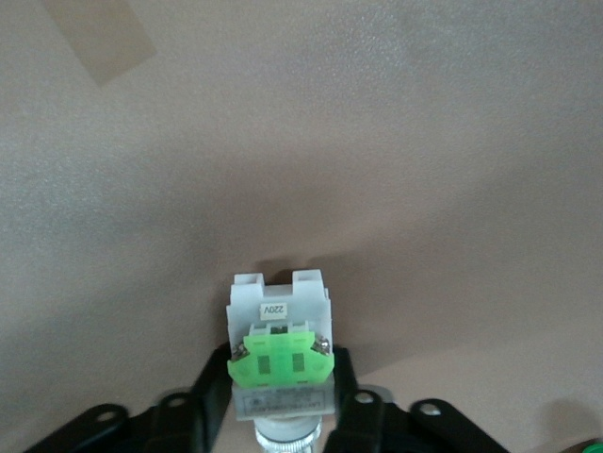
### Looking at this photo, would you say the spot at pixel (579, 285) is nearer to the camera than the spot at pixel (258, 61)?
Nope.

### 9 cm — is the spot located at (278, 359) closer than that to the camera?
Nope.

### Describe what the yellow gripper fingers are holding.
The fingers are black; they hold a white and green part.

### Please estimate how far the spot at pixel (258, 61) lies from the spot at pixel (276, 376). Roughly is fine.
Around 11 cm.

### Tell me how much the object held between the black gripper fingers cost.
The photo can't show what it cost.

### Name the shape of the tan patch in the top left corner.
Four-sided, roughly rectangular

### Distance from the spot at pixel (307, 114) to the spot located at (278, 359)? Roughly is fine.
I get 8 cm.

